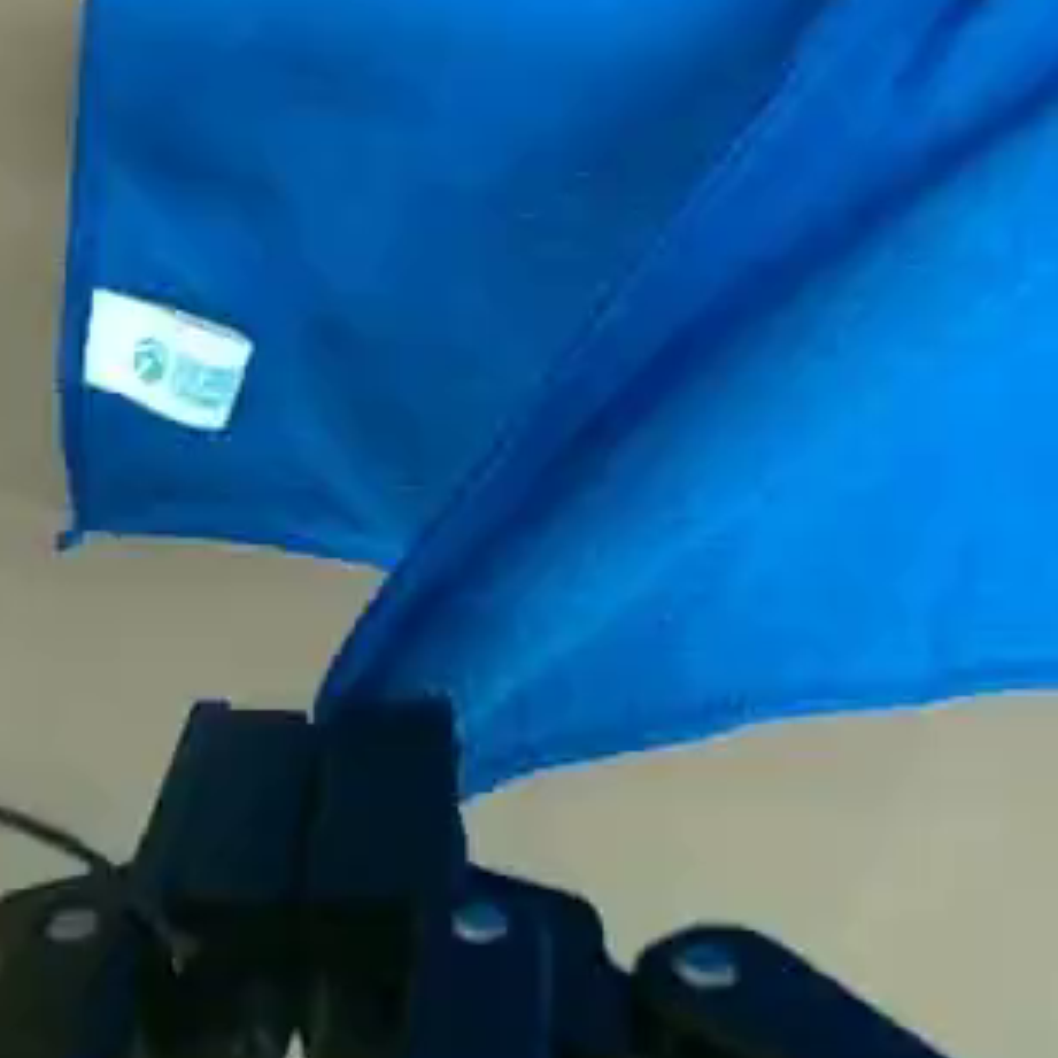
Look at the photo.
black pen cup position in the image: not visible
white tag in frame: yes
